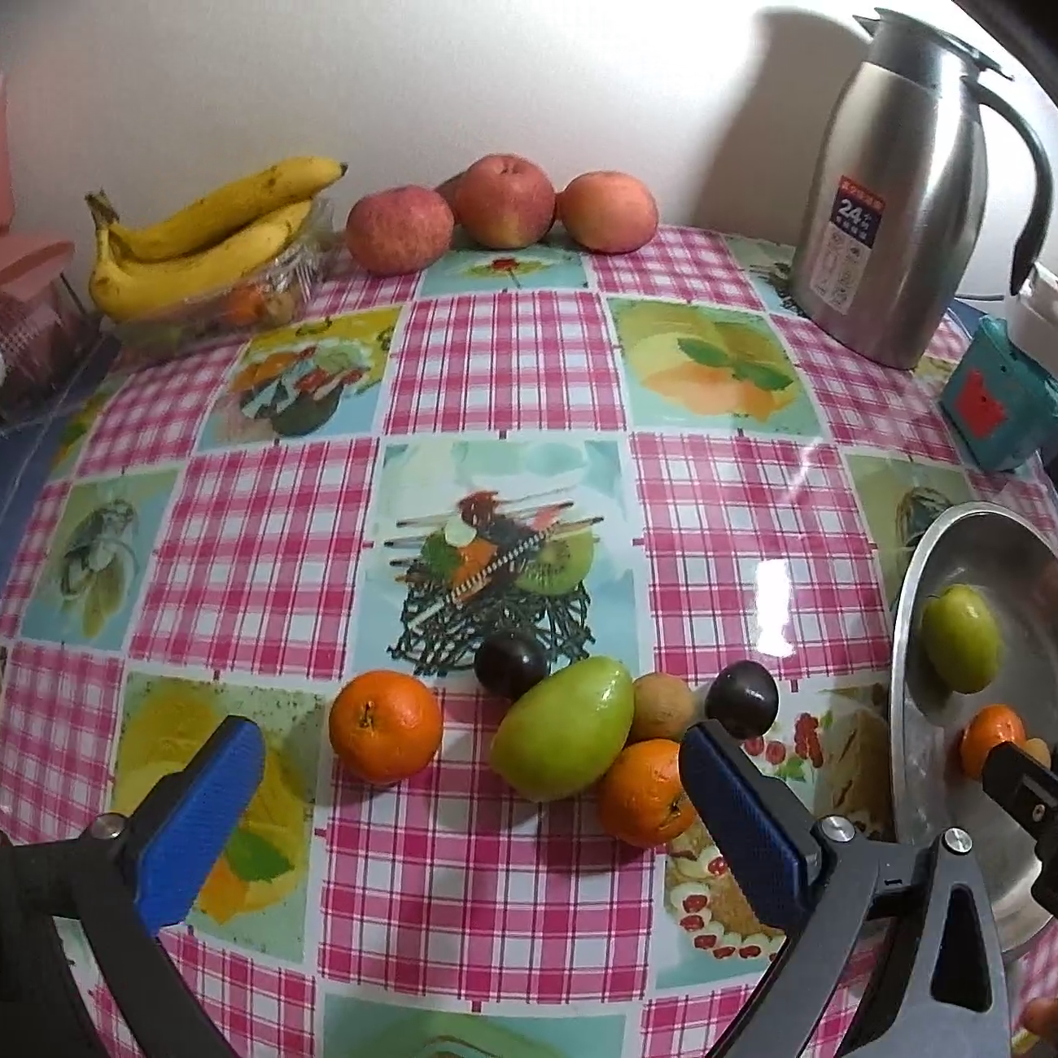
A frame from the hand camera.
**Question:** distance from camera to the brown fruit located at <664, 699>?
[A] 8.8 cm
[B] 15.7 cm
**Answer:** B

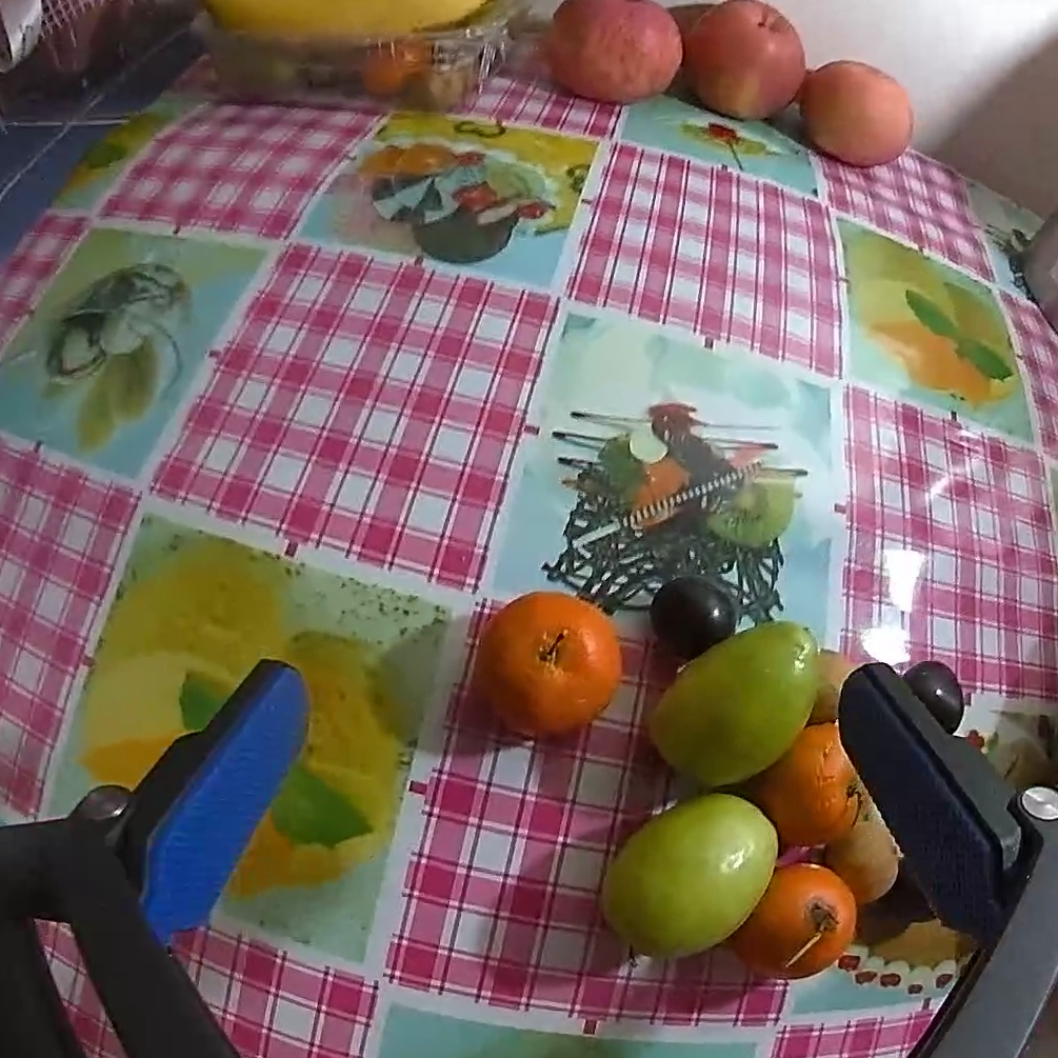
**Question:** distance from camera to the orange located at <550, 663>?
[A] 16.1 cm
[B] 32.8 cm
[C] 66.9 cm
[D] 136.3 cm
**Answer:** A

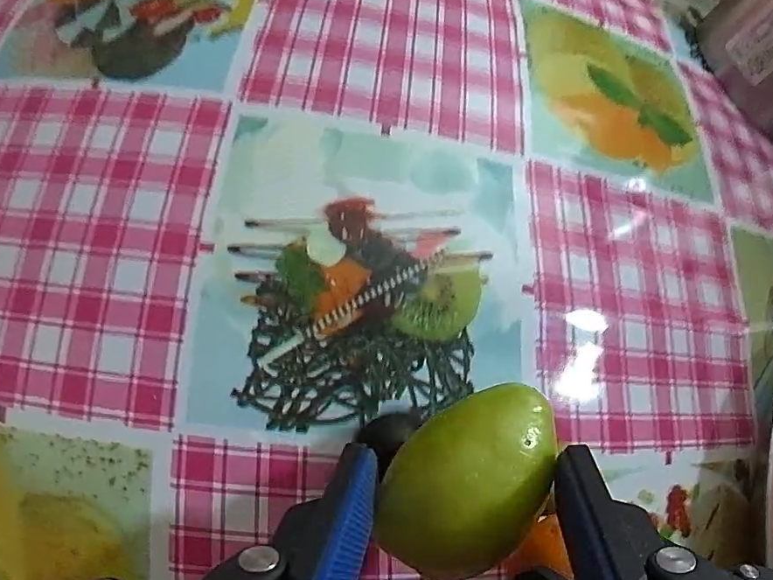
**Question:** distance from camera to the green fruit located at <462, 492>?
[A] 7.7 cm
[B] 5.1 cm
[C] 17.7 cm
[D] 11.6 cm
**Answer:** D

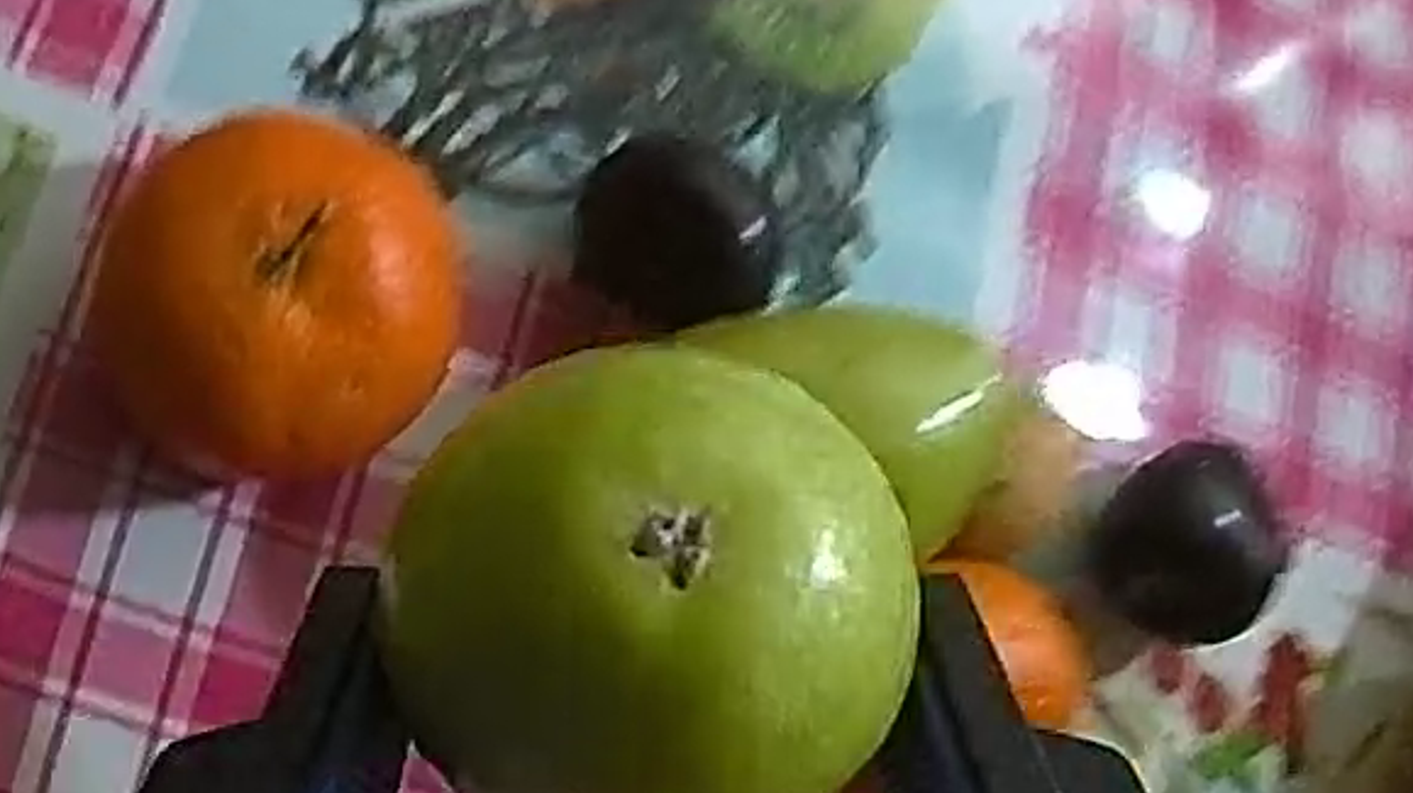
**Question:** distance from camera to the green apple located at <645, 603>?
[A] 27.2 cm
[B] 5.3 cm
[C] 9.2 cm
[D] 15.8 cm
**Answer:** C

